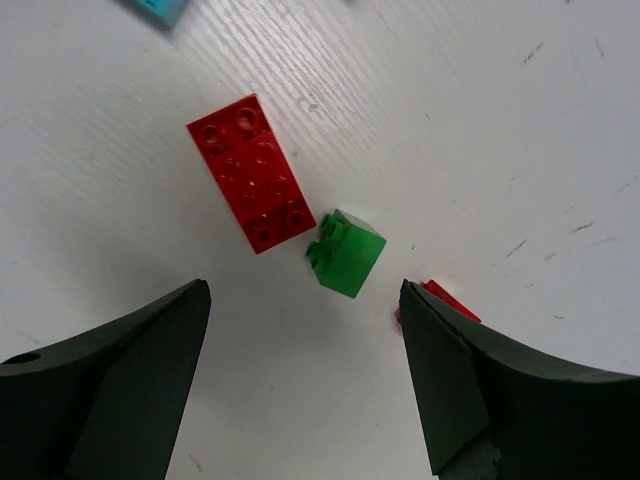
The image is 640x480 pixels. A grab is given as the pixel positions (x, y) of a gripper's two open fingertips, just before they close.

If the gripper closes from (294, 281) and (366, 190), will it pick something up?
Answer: Yes

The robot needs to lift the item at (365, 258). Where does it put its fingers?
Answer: [[305, 286], [353, 191]]

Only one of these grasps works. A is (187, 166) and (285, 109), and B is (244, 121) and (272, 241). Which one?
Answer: A

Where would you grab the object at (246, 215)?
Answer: [[202, 199], [306, 149]]

